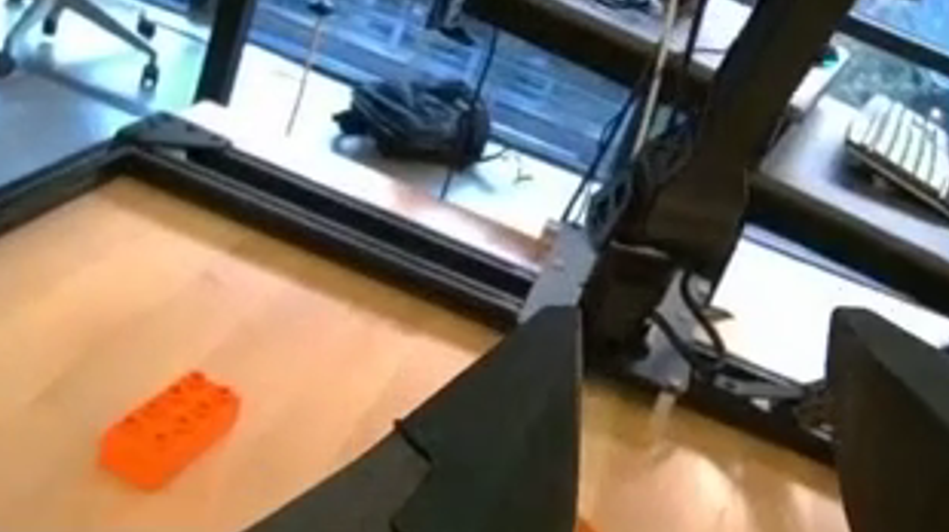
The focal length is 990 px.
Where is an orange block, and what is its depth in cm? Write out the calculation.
Location: (179, 423)
Opposite edges: (116, 473), (222, 386)
Apparent size = sqrt((222 - 116)^2 + (473 - 386)^2) = 137 px
Real size ≈ 6.5 cm
Depth = focal length * real size / apparent size = 990 * 6.5 / 137 = 47.0 cm
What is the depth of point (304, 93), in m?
3.176
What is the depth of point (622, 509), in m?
0.577
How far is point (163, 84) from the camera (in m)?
3.036
